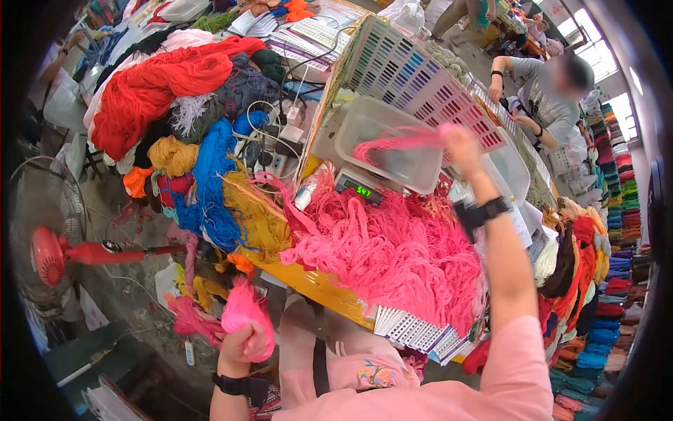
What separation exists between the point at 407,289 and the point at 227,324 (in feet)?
1.528

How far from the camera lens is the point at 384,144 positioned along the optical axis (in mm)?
561

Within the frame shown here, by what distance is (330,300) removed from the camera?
23.58 inches

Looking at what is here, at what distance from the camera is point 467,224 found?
0.953 feet

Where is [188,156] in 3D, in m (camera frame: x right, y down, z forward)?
(-0.366, -0.133, 0.430)

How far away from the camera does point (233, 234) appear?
0.505 m

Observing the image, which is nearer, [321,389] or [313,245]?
[321,389]

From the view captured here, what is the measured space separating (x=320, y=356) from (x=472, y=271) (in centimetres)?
53.4

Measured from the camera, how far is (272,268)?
1.848 feet

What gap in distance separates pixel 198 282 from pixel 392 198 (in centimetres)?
96.5

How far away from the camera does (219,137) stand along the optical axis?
18.23 inches

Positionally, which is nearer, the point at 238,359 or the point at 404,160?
the point at 238,359

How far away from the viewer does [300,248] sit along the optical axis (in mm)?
566

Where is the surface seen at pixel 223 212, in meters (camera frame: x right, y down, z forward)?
(-0.287, 0.005, 0.496)

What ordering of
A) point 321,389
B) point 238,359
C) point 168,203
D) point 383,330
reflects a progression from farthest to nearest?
point 383,330 > point 168,203 > point 321,389 > point 238,359

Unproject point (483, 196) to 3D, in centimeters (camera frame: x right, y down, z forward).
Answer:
(24.1, -2.3, 29.7)

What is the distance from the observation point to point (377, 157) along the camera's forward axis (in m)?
0.589

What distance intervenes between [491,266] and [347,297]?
434mm

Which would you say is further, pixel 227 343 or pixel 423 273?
pixel 423 273

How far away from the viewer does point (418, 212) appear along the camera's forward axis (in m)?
0.590

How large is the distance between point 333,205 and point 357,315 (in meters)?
0.345

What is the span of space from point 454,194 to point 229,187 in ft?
2.321

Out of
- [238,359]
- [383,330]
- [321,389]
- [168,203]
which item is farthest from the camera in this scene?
[383,330]
